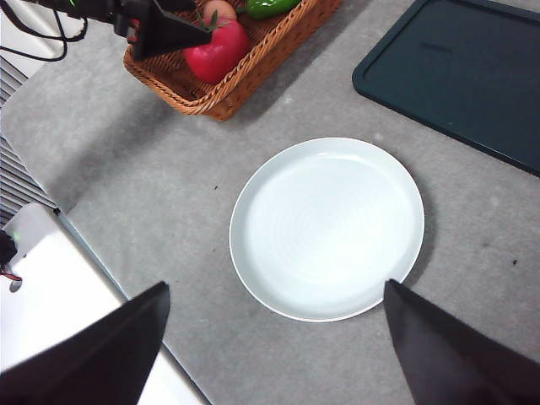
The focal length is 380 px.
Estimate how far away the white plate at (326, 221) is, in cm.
35.5
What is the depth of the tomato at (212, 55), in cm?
44.8
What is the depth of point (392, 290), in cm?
11.4
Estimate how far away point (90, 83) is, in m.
0.62
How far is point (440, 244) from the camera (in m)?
0.33
